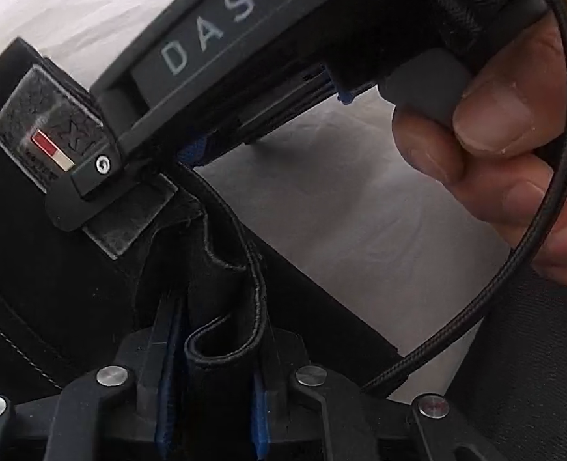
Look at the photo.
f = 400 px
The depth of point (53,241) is 0.121 m.
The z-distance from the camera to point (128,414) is 0.063 m.
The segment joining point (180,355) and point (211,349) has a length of 0.007 m.
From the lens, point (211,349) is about 0.085 m away.
